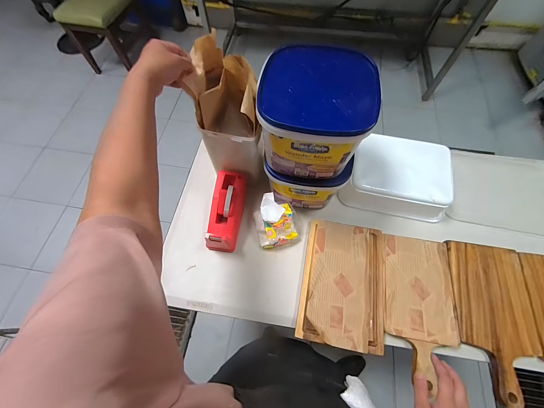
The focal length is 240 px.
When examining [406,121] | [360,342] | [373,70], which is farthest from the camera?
[406,121]

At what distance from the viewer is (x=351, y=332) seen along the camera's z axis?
1.801 feet

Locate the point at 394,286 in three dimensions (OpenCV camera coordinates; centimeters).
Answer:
(30.7, 20.8, 59.4)

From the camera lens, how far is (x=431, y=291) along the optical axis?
58.8 centimetres

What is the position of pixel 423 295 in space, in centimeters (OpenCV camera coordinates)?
(37.3, 22.7, 58.7)

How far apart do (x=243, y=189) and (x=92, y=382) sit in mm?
554

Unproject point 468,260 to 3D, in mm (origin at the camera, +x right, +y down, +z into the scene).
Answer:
(518, 150, 626)

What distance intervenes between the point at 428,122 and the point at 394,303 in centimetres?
185.7

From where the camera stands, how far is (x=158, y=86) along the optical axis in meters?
0.360

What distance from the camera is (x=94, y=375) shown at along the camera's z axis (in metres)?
0.139

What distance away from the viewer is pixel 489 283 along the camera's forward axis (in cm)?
59.9

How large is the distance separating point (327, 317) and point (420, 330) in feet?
0.687

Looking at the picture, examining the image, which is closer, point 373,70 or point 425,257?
point 373,70

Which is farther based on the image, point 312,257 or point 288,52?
point 312,257

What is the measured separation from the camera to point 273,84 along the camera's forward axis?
0.439 metres

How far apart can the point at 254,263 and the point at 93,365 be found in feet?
1.688

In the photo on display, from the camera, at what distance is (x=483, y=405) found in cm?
112.9

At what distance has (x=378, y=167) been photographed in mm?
641

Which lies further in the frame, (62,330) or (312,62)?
(312,62)

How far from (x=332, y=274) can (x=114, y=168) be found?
0.525 meters

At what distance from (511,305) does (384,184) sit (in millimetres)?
415

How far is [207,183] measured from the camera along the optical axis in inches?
28.88

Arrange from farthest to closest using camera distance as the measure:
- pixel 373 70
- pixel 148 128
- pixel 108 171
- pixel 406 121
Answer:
pixel 406 121
pixel 373 70
pixel 148 128
pixel 108 171
